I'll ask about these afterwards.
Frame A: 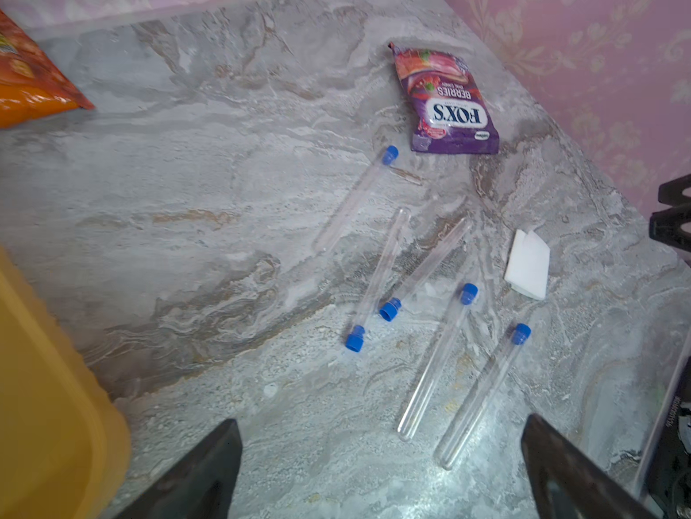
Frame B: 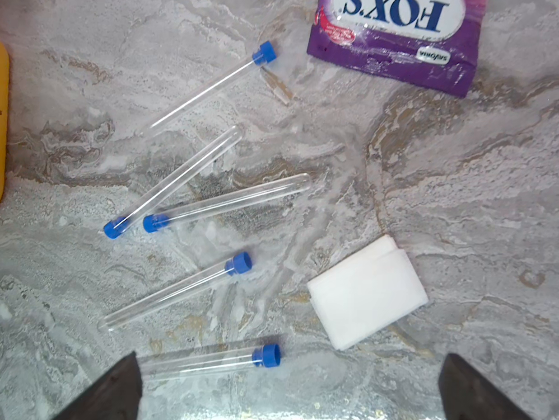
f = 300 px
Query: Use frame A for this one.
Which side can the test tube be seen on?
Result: Right
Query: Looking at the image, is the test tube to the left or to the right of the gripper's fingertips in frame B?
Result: Left
